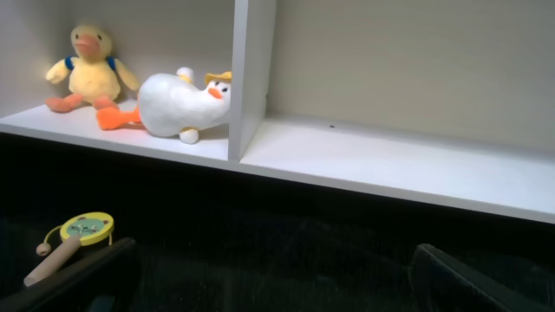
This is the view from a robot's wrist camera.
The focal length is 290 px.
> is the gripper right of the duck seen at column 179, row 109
Yes
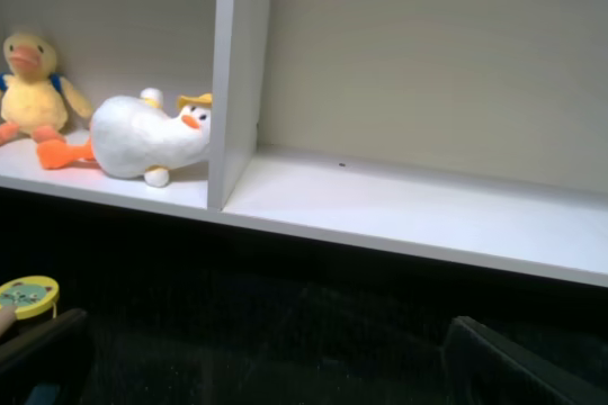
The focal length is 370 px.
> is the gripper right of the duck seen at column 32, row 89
Yes
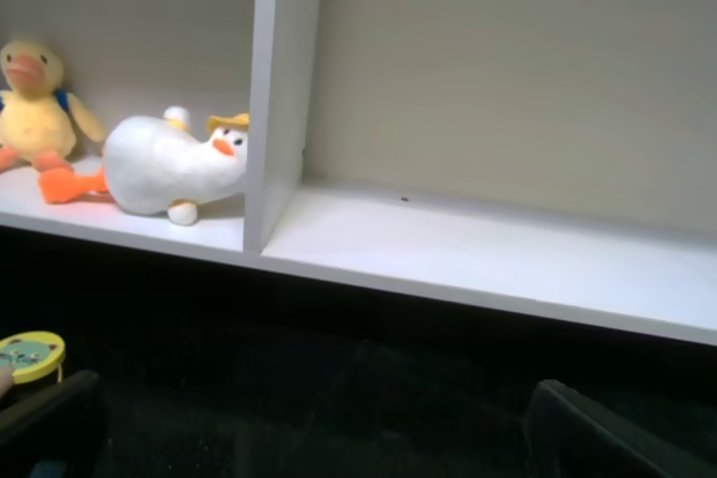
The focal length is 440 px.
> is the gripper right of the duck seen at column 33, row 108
Yes
